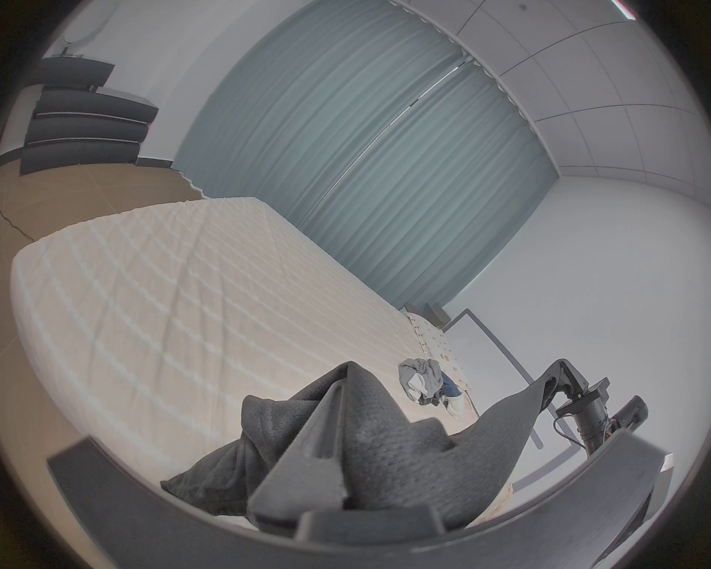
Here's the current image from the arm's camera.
Taking 7 feet as the threshold, is pixel 332,115 beyond it from the camera?
(1) Yes
(2) No
2
Which one is more in the foreground, pixel 511,155 or pixel 485,398?
(1) pixel 485,398
(2) pixel 511,155
1
Which is nearer in depth, pixel 423,174 or pixel 300,293?
(1) pixel 300,293
(2) pixel 423,174
1
Note to self: check how much farther pixel 378,137 is from the camera than pixel 314,312. No need to be exact.
2 feet
I need the actual distance from pixel 300,293 to pixel 485,398, not the on-screen one.
(1) 2 feet
(2) 1 foot
(3) 8 feet
(4) 4 feet
4
Measure pixel 314,312 to pixel 378,137, straight line.
(1) 11 feet
(2) 2 feet
(3) 1 foot
(4) 5 feet
4
